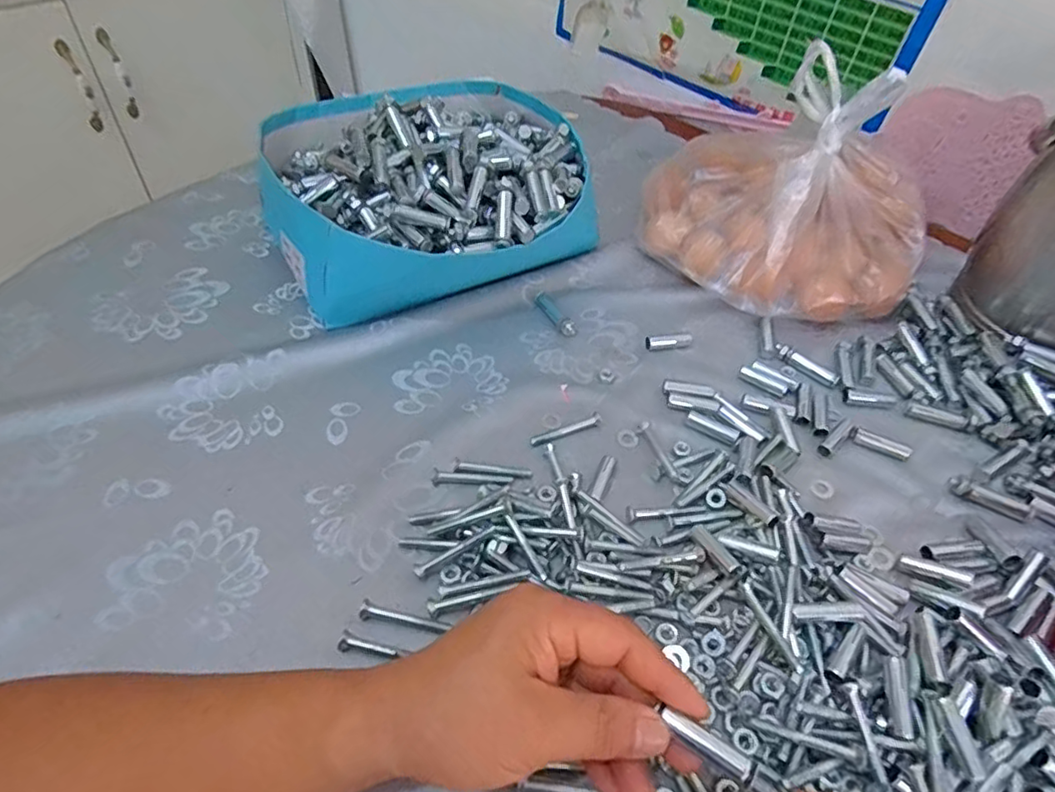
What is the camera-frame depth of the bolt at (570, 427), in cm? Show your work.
Edge pixels: (530, 444), (600, 418)
True span across the line of sight ≈ 5.6 cm
Span in pixels = √((600 − 530)² + (444 − 418)²) = 75 px
Focal length ≈ 610 px
Depth = focal length × true span ÷ span in pixels = 610 × 5.6 ÷ 75 = 45.5 cm
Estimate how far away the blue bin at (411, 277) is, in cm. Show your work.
Edge pixels: (268, 233), (578, 137)
True span across the line of sight ≈ 30.2 cm
Span in pixels = √((578 − 268)² + (233 − 137)²) = 325 px
Depth = focal length × true span ÷ span in pixels = 610 × 30.2 ÷ 325 = 56.7 cm
